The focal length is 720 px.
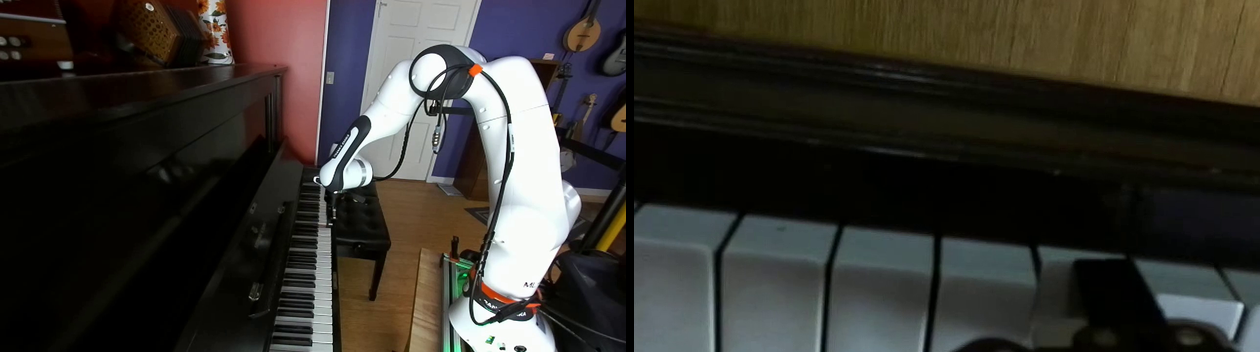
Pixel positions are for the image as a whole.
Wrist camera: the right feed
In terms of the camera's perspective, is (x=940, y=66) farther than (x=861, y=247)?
Yes

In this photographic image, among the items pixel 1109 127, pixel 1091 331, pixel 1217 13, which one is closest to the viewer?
pixel 1091 331

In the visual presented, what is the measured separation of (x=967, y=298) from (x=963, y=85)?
0.069 meters

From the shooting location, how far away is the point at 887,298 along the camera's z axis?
0.518 feet

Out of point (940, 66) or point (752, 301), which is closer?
point (752, 301)

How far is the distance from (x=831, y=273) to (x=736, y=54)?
0.078 meters

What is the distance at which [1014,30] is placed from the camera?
877mm

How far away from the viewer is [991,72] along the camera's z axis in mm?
211

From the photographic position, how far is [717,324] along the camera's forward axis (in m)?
0.160

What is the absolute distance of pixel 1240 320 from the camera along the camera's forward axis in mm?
160

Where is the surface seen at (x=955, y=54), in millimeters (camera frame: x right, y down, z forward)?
(11, -147, 888)

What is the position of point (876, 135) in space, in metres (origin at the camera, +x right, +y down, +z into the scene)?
(-0.016, -0.009, 0.166)

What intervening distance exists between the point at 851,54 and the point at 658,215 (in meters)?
0.073

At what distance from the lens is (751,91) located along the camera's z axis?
0.182 meters

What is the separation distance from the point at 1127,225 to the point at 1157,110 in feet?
0.159

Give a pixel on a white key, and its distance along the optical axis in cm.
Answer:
[1055, 293], 16.2 cm

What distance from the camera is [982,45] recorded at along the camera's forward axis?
883mm

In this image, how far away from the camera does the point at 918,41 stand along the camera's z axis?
88.2 cm
